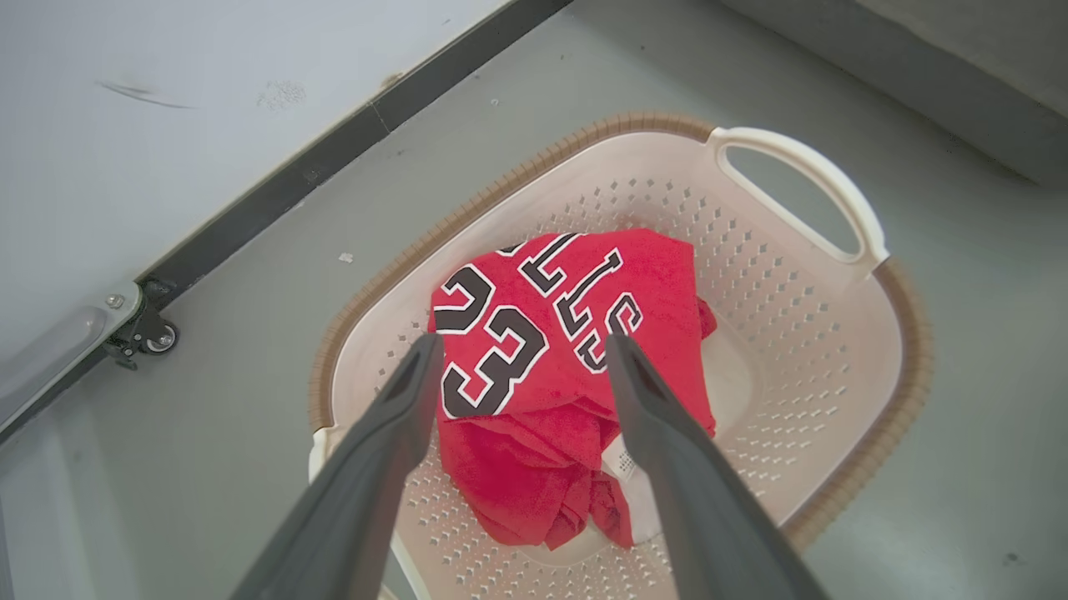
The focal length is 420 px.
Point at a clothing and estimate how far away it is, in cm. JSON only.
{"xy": [531, 305], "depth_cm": 24.9}
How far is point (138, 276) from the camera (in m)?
0.424
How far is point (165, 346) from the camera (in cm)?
43.5
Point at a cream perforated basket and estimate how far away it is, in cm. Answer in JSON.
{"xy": [818, 348], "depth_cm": 24.5}
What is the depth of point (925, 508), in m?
0.281
